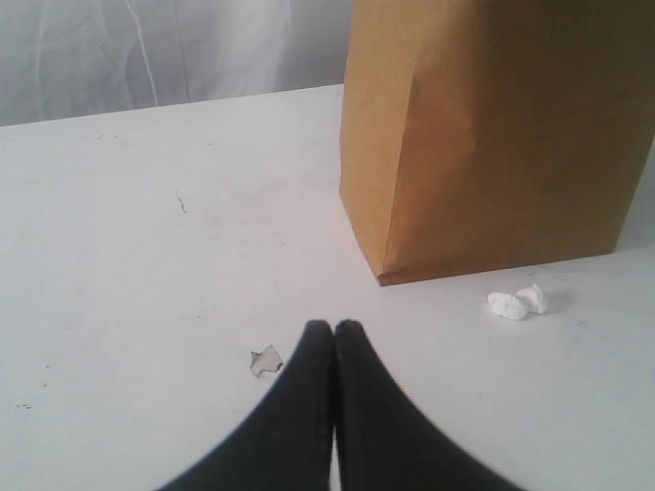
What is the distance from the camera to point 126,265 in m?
0.41

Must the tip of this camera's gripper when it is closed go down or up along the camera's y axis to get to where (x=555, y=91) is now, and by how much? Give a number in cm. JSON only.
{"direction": "up", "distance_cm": 11.3}

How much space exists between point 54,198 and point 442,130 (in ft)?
1.26

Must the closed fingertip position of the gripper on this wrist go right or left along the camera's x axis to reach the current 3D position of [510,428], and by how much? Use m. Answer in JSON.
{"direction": "right", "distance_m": 0.104}

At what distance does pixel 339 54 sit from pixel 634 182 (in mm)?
539

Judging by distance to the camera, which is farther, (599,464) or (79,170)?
(79,170)

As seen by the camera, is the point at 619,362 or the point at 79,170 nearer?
the point at 619,362

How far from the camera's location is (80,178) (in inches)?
20.71

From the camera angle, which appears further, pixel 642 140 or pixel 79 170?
pixel 79 170

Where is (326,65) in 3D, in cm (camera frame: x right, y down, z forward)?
(0.2, -25.6, 82.2)

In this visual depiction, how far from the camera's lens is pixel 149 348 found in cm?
34.0

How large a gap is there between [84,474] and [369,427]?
25.3 centimetres

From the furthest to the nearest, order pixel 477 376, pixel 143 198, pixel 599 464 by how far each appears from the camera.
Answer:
pixel 143 198 > pixel 477 376 > pixel 599 464

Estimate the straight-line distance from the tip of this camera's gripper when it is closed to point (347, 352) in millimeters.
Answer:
23

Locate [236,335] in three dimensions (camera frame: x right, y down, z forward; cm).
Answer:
(-6.2, 7.8, 35.0)

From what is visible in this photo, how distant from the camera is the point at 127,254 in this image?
0.43 metres

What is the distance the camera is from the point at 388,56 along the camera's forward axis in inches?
13.11

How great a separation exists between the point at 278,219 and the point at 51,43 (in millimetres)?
448

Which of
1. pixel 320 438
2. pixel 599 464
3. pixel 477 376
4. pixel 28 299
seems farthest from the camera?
pixel 28 299

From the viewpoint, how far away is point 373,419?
0.08m

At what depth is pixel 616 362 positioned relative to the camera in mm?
333

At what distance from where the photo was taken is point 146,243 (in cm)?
43.7

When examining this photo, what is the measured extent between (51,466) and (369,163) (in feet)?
0.92

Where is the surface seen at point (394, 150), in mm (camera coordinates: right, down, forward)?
(47, -49, 341)

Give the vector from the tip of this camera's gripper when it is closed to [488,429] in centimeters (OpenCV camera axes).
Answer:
(9.1, 8.6, 17.1)

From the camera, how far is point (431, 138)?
31.9 centimetres

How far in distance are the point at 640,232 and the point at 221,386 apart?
0.39 meters
